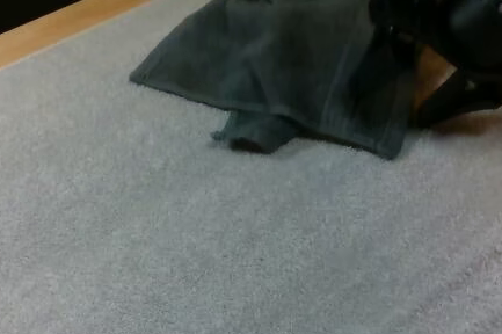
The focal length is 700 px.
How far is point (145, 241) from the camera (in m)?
0.50
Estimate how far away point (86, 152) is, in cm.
56.3
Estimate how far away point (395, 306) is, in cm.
47.0
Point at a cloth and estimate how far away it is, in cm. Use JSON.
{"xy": [273, 53], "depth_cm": 58.4}
